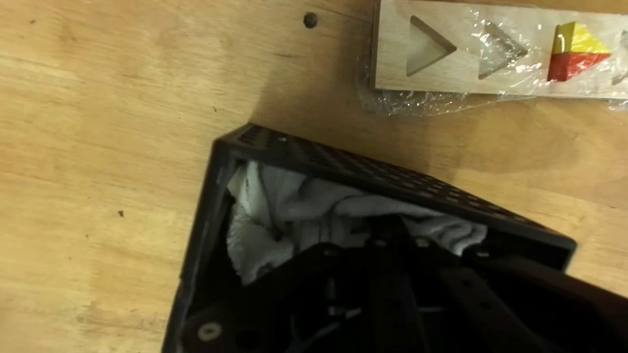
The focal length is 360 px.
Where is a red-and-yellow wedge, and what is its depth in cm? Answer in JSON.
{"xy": [577, 53], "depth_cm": 22.2}
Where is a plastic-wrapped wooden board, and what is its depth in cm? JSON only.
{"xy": [469, 76], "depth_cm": 23.0}
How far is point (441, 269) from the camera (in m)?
0.104
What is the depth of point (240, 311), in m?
0.092
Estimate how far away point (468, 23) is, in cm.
22.3
